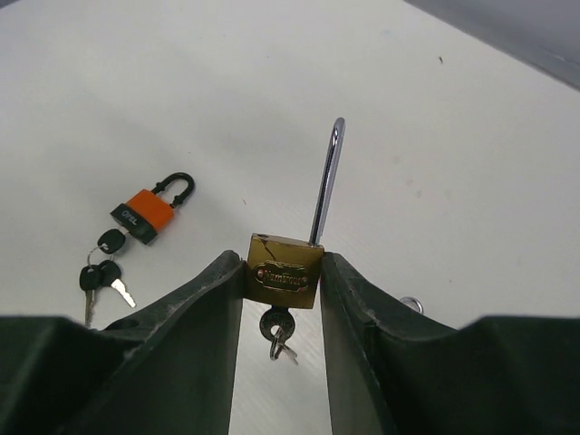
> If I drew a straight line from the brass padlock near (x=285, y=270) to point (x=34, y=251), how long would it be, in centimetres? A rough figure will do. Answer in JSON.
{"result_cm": 32}
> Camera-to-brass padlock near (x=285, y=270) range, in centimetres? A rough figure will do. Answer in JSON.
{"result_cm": 14}
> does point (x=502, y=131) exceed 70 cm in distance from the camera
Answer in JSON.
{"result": false}
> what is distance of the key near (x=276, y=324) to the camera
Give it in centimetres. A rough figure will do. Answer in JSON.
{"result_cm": 15}
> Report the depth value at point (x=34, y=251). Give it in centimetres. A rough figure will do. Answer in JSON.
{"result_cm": 34}
